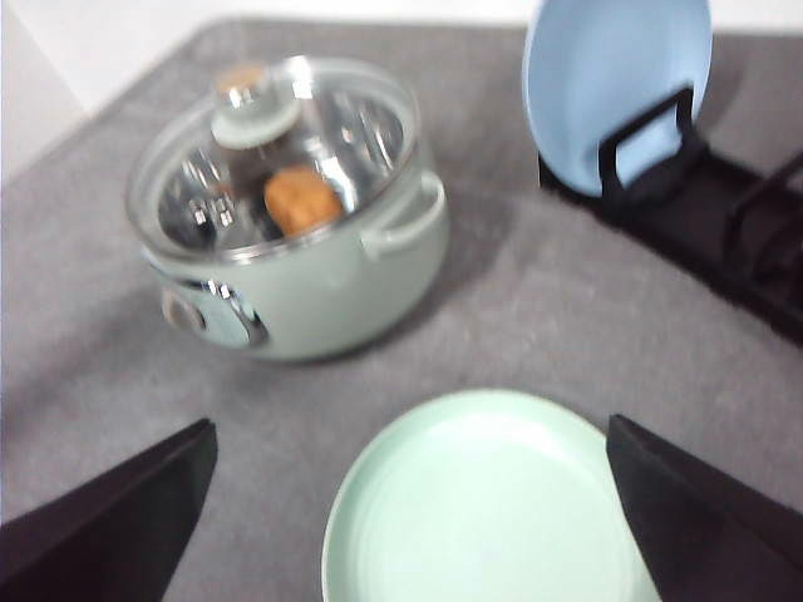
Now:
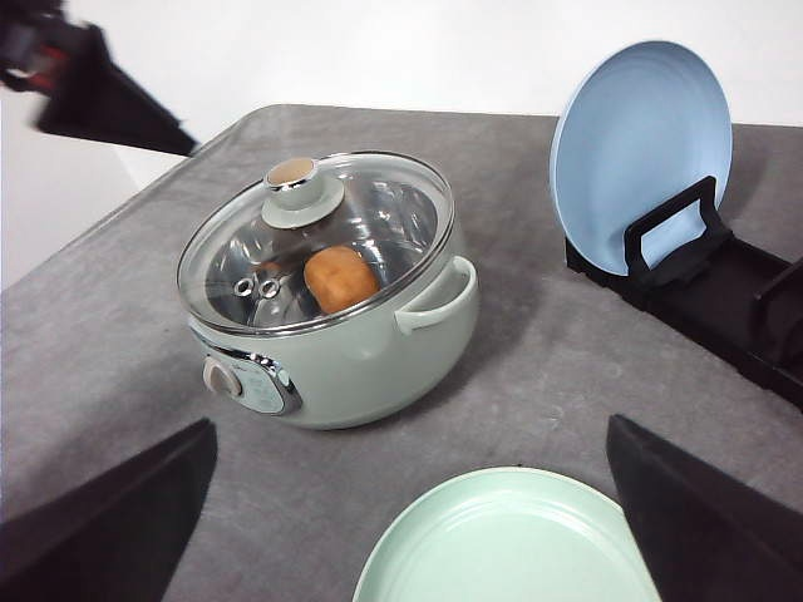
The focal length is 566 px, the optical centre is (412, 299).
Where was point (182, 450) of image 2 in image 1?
on the gripper
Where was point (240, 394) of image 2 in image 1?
[202, 328]
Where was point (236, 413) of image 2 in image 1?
[200, 348]
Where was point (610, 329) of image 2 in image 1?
[583, 250]
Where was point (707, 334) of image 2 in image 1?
[680, 252]
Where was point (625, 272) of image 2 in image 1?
[599, 192]
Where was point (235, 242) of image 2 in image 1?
[187, 165]
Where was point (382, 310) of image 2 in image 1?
[348, 235]
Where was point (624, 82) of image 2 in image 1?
out of view
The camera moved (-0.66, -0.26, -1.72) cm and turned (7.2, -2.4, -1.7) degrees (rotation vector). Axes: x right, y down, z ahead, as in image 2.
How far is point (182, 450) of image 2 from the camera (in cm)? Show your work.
Match in image 1: it moves with the camera, so can't triangulate
Estimated depth ≈ 10.7 cm
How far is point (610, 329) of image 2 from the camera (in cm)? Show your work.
Match in image 1: (583, 250)
Lens distortion: small
Corrected for the turn = (583, 250) rotated by (-7.2, 2.4, 1.7) degrees = (609, 327)
Disparity in y = 327 − 329 = -2 px, too small to triangulate
Estimated depth ≈ 50.7 cm
